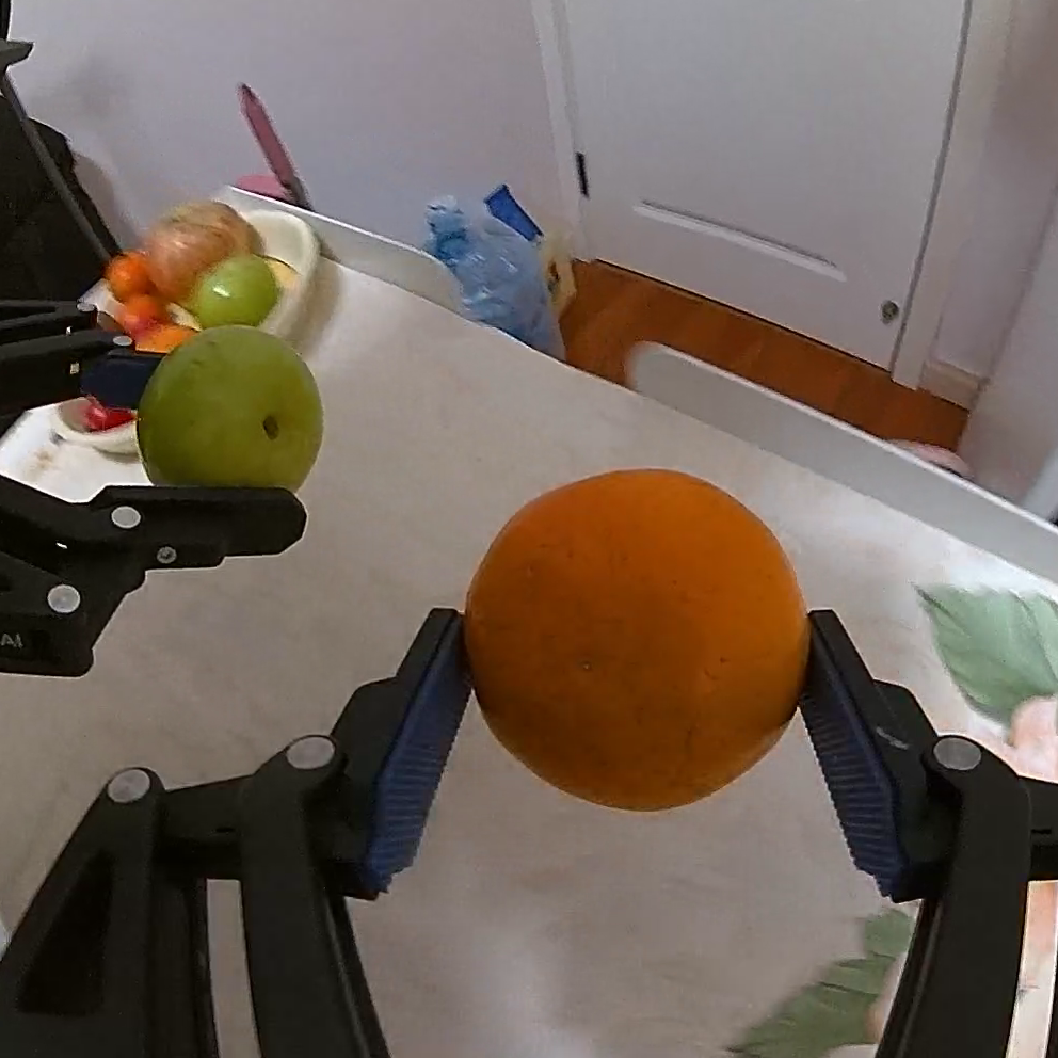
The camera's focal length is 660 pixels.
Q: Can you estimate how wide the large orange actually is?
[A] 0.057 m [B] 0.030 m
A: A
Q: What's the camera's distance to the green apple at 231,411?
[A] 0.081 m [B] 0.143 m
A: B
